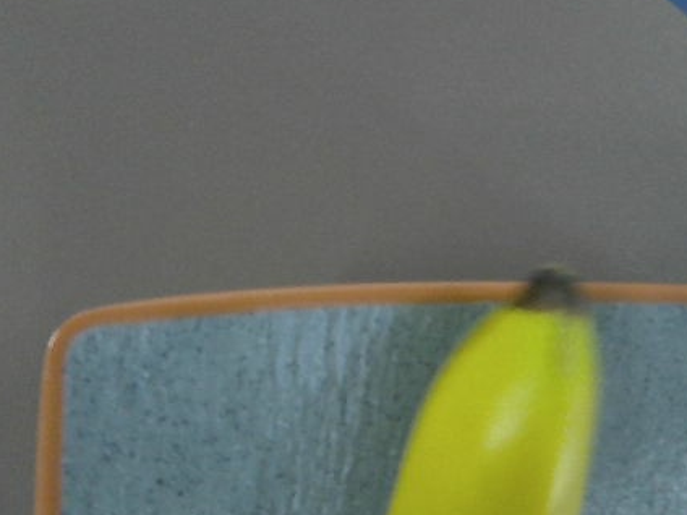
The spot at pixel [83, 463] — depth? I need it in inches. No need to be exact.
About 6 in.

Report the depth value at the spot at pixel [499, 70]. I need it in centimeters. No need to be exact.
About 22 cm.

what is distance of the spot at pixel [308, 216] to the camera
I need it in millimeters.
About 212 mm.

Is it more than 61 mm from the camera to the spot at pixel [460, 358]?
Yep.

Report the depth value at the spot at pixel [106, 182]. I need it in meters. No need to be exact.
About 0.20 m.

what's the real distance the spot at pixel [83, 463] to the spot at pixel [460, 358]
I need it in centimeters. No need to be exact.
About 7 cm.

